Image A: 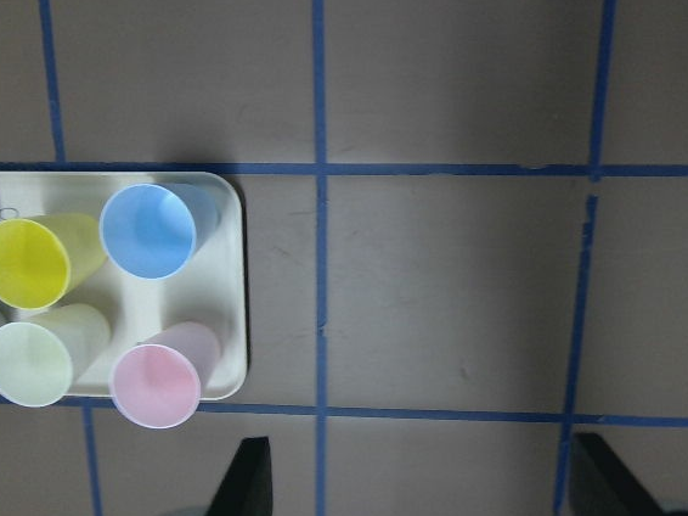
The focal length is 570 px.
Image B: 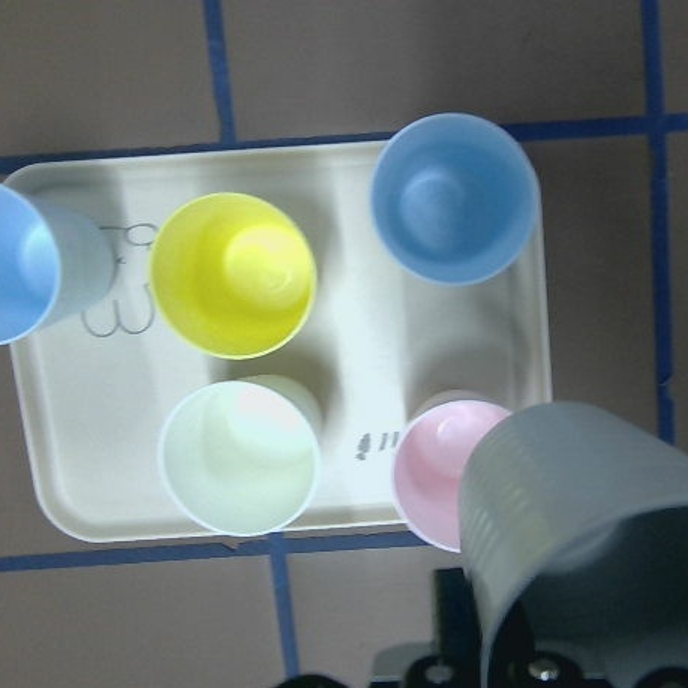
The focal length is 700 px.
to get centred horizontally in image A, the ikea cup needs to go right.
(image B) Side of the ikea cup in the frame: right.
